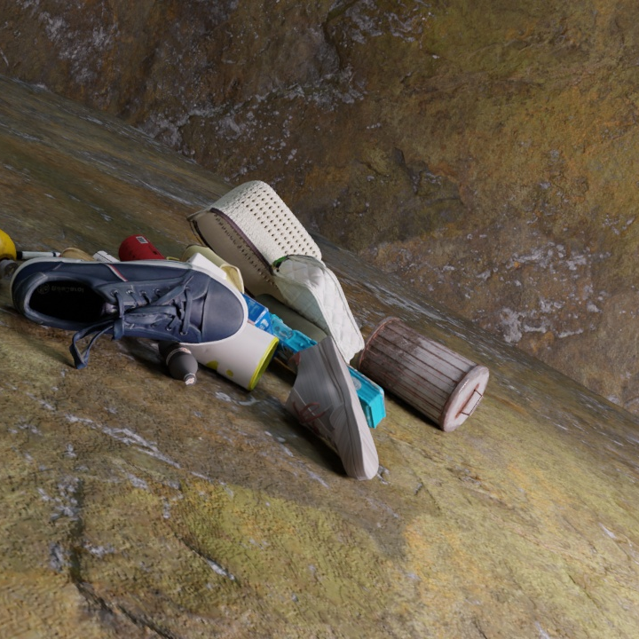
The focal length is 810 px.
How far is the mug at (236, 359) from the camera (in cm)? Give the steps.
Endpoints: (184, 344), (256, 385)
Actual size ≈ 11.4 cm
Apparent size = √((256 - 184)² + (385 - 344)²) = 83 px
Depth = focal length × actual size / apparent size = 810 × 11.4 / 83 = 111.3 cm
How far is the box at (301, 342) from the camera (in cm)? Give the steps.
Endpoints: (270, 329), (386, 415)
Actual size ≈ 22.1 cm
Apparent size = √((386 - 270)² + (415 - 329)²) = 144 px
Depth = focal length × actual size / apparent size = 810 × 22.1 / 144 = 124.3 cm
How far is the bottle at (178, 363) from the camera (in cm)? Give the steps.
Endpoints: (166, 341), (192, 384)
Actual size ≈ 6.5 cm
Apparent size = √((192 - 166)² + (384 - 341)²) = 50 px
Depth = focal length × actual size / apparent size = 810 × 6.5 / 50 = 105.3 cm
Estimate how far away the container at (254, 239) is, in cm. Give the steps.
Endpoints: (199, 210), (283, 297)
Actual size ≈ 22.6 cm
Apparent size = √((283 - 199)² + (297 - 210)²) = 121 px
Depth = focal length × actual size / apparent size = 810 × 22.6 / 121 = 151.3 cm
